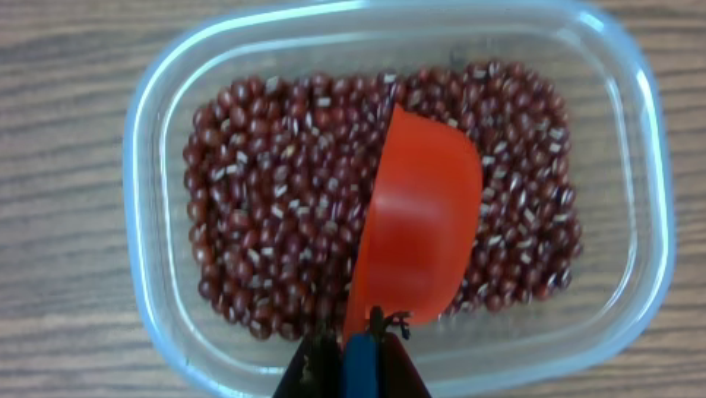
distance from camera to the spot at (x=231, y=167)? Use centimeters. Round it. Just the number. 16
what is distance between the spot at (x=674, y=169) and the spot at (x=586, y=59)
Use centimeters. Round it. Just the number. 7
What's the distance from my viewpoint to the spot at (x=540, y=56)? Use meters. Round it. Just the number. 0.21
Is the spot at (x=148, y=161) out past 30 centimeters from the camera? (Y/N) N.
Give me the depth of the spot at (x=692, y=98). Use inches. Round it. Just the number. 8
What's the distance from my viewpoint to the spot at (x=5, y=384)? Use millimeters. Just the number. 201
